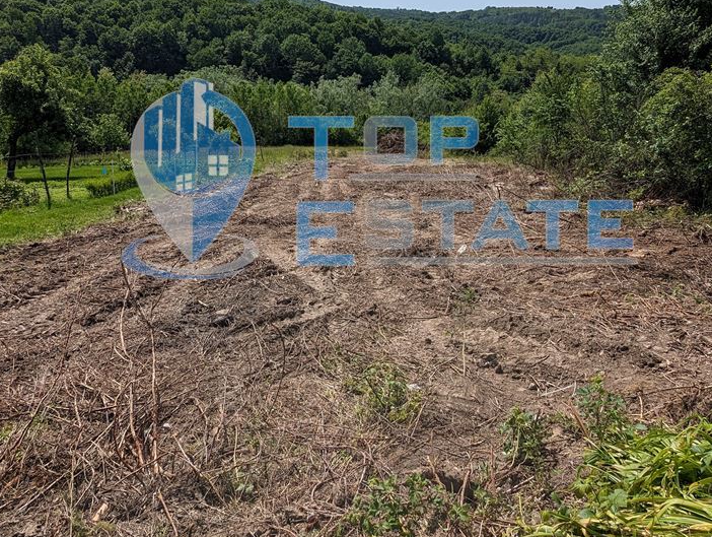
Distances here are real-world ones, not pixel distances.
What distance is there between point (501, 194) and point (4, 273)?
27.6 ft

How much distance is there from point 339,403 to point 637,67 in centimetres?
1148

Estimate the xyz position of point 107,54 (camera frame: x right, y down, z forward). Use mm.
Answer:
(-21578, -18846, 45430)

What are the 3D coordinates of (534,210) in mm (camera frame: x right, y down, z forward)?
(3233, -1101, 9541)

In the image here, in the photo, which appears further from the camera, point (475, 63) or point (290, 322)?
point (475, 63)

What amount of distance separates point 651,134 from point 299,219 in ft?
21.4

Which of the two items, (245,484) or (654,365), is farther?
(654,365)

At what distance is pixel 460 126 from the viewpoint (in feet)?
60.9

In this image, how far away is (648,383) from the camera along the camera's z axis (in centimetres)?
375

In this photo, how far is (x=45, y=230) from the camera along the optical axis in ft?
31.5

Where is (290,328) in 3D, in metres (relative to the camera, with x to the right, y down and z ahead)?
(-0.58, 0.49, 5.09)

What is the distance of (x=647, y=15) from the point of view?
11137mm

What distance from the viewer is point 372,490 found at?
9.62 feet

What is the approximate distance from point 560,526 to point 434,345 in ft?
7.31

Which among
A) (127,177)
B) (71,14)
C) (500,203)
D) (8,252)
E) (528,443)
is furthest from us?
(71,14)

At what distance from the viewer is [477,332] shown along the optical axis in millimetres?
4856

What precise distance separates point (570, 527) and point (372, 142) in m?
18.6

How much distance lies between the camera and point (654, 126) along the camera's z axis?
8.94m

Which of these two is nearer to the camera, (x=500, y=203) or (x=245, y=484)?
(x=245, y=484)

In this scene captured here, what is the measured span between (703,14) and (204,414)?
12970 millimetres

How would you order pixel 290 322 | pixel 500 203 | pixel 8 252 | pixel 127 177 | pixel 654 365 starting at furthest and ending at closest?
pixel 127 177 → pixel 500 203 → pixel 8 252 → pixel 290 322 → pixel 654 365

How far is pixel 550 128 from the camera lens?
1375 centimetres

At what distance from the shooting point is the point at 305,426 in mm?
3642
